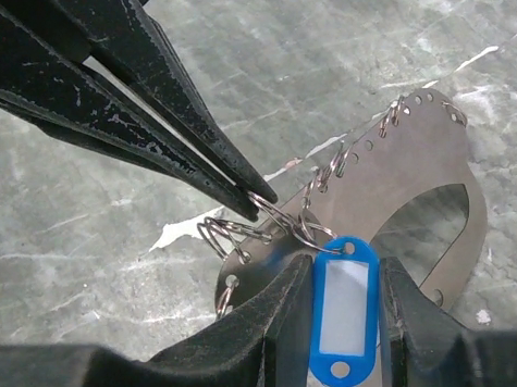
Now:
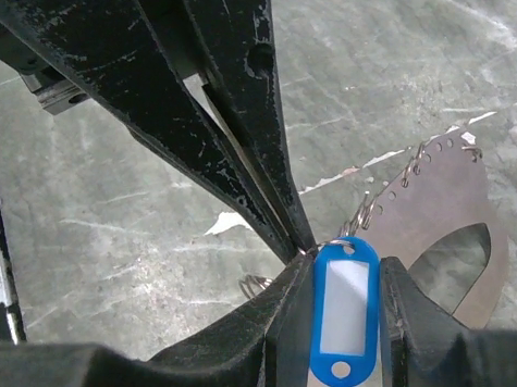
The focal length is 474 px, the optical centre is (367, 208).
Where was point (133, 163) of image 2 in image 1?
[69, 187]
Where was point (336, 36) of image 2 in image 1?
[264, 26]
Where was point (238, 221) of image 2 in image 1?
[184, 230]
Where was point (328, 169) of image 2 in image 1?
[270, 164]
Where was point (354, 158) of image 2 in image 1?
[295, 149]
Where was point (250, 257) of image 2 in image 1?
[200, 266]
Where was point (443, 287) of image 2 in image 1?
hidden
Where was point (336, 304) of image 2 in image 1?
moved
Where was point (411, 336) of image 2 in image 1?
on the gripper
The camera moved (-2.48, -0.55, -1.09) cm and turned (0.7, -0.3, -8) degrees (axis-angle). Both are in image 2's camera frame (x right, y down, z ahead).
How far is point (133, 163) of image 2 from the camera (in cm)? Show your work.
Match in image 1: (69, 187)
Lens distortion: small
Without the rotation = (69, 187) rotated by (-0.7, 0.3, 8) degrees = (78, 152)
Shift in x = 78 − 133 = -55 px
Pixels from centre = 78 − 367 = -289 px
Depth = (focal length × move right − pixels from centre × move ahead) ÷ shift = (474 × (-2.48) − (-289) × (-1.09)) ÷ (-55) = (-1175.52 − 315.01) ÷ (-55) = -1490.53 ÷ (-55) = 27.1 cm
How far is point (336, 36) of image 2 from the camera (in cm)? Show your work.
Match in image 1: (264, 26)
Lens distortion: small
Without the rotation = (264, 26) rotated by (-0.7, 0.3, 8) degrees = (293, 20)
Shift in x = 293 − 336 = -43 px
Pixels from centre = 293 − 367 = -74 px
Depth = (focal length × move right − pixels from centre × move ahead) ÷ shift = (474 × (-2.48) − (-74) × (-1.09)) ÷ (-43) = (-1175.52 − 80.66) ÷ (-43) = -1256.18 ÷ (-43) = 29.2 cm
